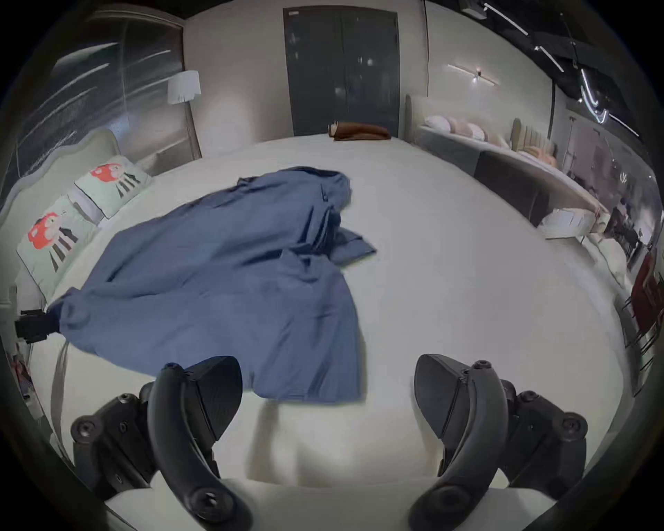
farther from camera: point (x=476, y=126) than point (x=190, y=254)? Write 1 for yes and 0 for no. Answer: 1
What depth does the camera see point (x=279, y=148) at? Tell me briefly. Answer: 28.6 in from the camera.
distance from camera to point (x=334, y=239)? Tell me briefly. Answer: 9.2 in, roughly.
Is point (x=453, y=211) more remote from the camera than point (x=400, y=419)? Write 1 for yes and 0 for no. Answer: 1
Please estimate how far point (x=366, y=106) lies from point (x=453, y=211). Tell me briefly. Answer: My estimate is 106.4 in.
Depth reading at point (x=366, y=106)? Tell me briefly. Answer: Somewhere near 80.2 in.
How long would a straight line from point (x=279, y=148) to point (x=334, y=239) be? Tell me briefly. Answer: Around 28.3 in, point to point.
Distance from point (x=400, y=419) to point (x=190, y=254)? Tell me briefly. Answer: Approximately 11.6 in.
